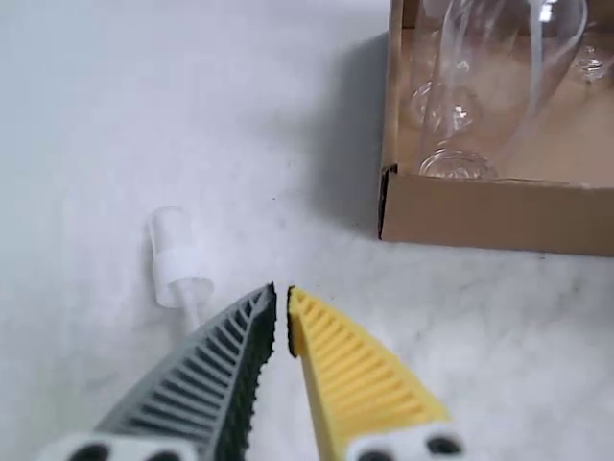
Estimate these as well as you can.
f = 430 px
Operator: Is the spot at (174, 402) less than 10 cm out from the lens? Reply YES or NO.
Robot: YES
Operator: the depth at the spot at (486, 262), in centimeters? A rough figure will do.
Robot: 18
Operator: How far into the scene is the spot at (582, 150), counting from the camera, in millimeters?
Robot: 199
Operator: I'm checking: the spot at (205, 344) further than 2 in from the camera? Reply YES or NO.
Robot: YES
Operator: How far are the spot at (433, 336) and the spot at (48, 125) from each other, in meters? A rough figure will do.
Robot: 0.23
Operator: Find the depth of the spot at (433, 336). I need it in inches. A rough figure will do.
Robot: 6
